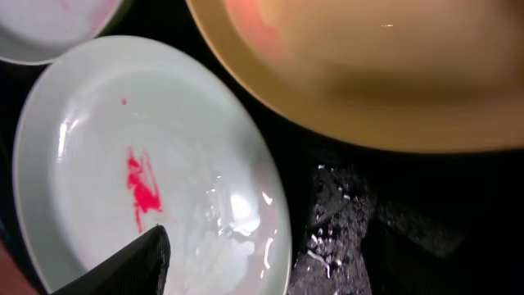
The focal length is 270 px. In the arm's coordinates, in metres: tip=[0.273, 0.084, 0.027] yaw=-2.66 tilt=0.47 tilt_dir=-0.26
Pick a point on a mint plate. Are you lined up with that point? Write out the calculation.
Mint plate: at (155, 171)
Spot straight below the gripper: (282, 215)
Error right in the image ~ -0.076 m
Error up in the image ~ 0.014 m
Image right, in the arm's axes = (cos(yaw), sin(yaw)) = (cos(-2.66), sin(-2.66)) = (-0.886, -0.463)
Image up, in the arm's axes = (-sin(yaw), cos(yaw)) = (0.463, -0.886)
Move = error right * image right + error up * image up = -0.076 * (-0.886, -0.463) + 0.014 * (0.463, -0.886) = (0.074, 0.023) m
New position = tip + move = (0.273, 0.084) + (0.074, 0.023) = (0.347, 0.107) m
Length of the move = sqrt(0.074**2 + 0.023**2) = 0.077 m
Lined up (within 0.02 m)? 0.077 >= 0.02, so no
